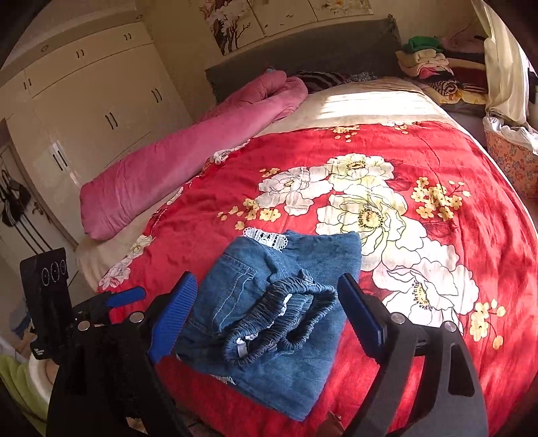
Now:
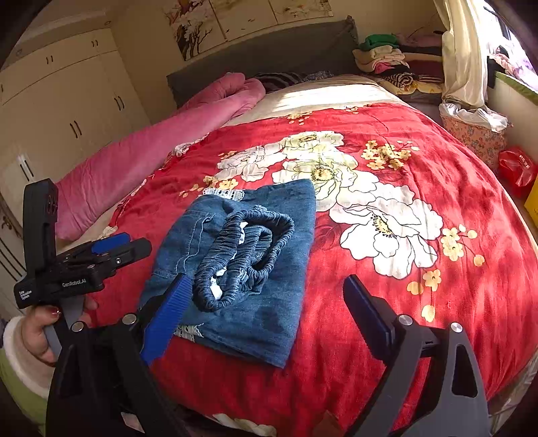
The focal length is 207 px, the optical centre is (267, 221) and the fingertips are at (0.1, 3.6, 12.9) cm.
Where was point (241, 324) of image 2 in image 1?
[272, 381]
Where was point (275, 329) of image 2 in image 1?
[301, 390]
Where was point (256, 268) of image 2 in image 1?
[290, 338]
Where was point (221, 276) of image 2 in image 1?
[250, 340]
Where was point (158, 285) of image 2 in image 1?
[194, 336]
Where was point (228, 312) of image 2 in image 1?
[262, 367]
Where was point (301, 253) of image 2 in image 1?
[339, 322]
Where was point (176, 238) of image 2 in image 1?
[214, 291]
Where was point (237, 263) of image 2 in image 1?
[270, 333]
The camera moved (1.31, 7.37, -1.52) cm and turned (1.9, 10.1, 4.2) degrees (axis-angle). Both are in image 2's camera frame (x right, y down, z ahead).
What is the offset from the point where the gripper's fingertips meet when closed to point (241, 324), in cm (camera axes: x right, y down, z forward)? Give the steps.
In image 1: (272, 381)
Lens distortion: too large to triangulate
Depth by eye ≈ 17.5 cm
Right of the camera ≈ -2.4 cm
Down from the camera ≈ 9.7 cm
Offset = (right, down, depth) − fingertips = (-2.4, 9.7, 17.5) − (0.1, 3.6, 12.9) = (-2.5, 6.1, 4.6) cm
Between the fingers? no
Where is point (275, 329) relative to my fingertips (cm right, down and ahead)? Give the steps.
In image 1: (301, 390)
Lens distortion: too large to triangulate
Depth by eye ≈ 16.2 cm
Right of the camera ≈ 0.7 cm
Down from the camera ≈ 9.4 cm
Offset = (right, down, depth) − fingertips = (0.7, 9.4, 16.2) − (0.1, 3.6, 12.9) = (0.6, 5.8, 3.3) cm
Between the fingers? no
